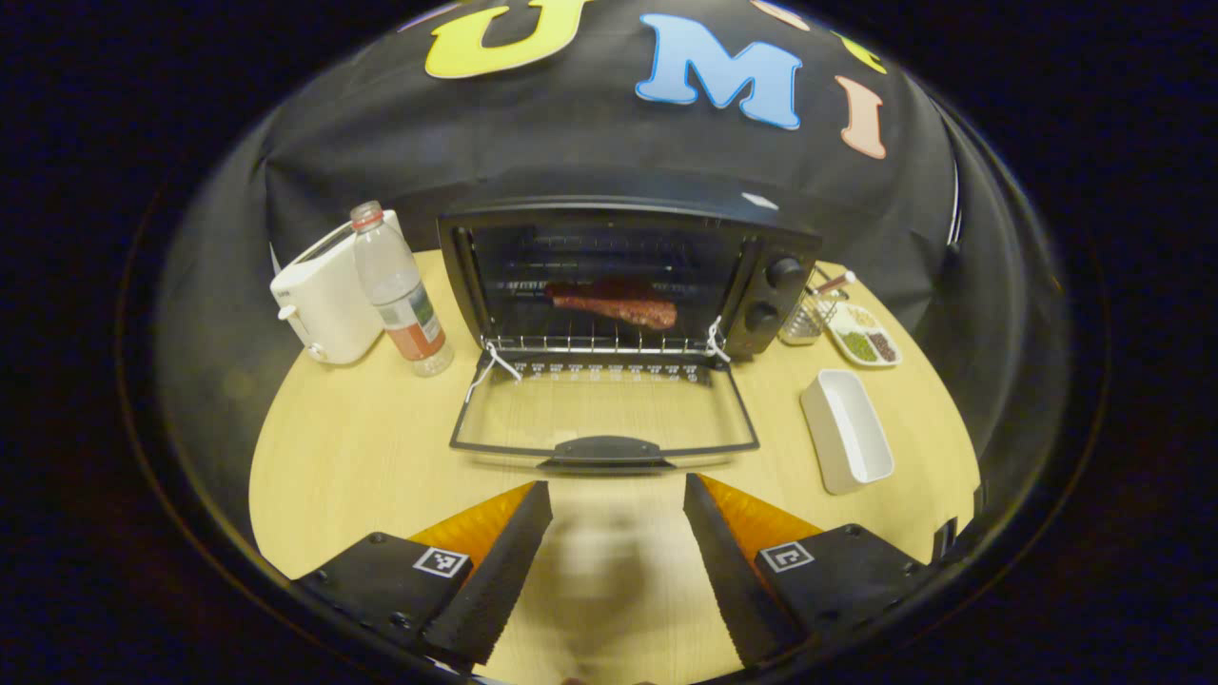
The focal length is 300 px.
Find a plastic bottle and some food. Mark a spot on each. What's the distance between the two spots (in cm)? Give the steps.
Plastic bottle: at (386, 267), depth ~ 21.6 cm
Food: at (619, 298), depth ~ 29.8 cm
Gap in the image plane ~ 21.8 cm
Depth gap = 29.8 - 21.6 = 8.2 cm
Total distance = sqrt(gap in the image plane**2 + depth gap**2) = sqrt(21.8**2 + 8.2**2) = 23.3 cm
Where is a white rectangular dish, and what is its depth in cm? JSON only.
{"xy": [834, 388], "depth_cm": 29.4}
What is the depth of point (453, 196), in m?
0.480
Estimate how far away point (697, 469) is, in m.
0.255
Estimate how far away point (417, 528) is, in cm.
19.1
